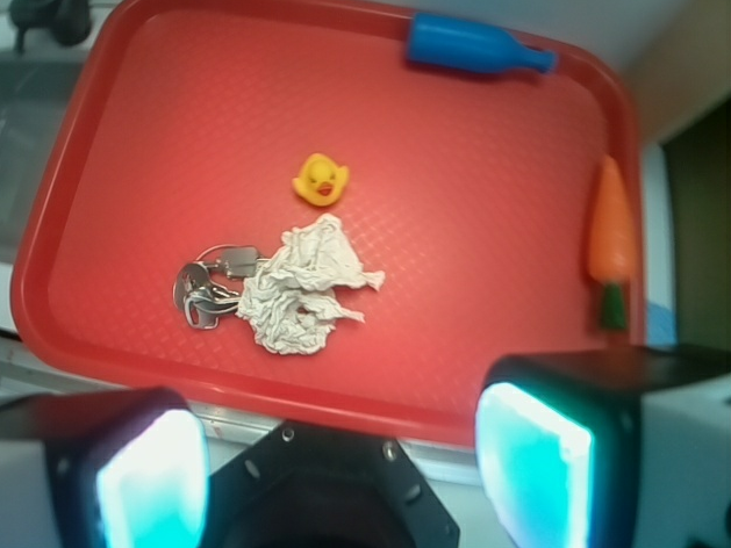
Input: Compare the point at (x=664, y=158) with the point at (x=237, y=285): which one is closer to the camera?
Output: the point at (x=237, y=285)
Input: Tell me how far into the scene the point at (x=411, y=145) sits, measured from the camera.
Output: 27.0 centimeters
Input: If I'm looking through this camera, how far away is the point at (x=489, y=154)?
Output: 27.7 centimeters
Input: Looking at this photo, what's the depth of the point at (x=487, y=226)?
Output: 26.4 centimeters
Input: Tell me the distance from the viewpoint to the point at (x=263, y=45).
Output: 27.4 centimeters
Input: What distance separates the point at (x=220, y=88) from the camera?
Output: 26.2 centimeters
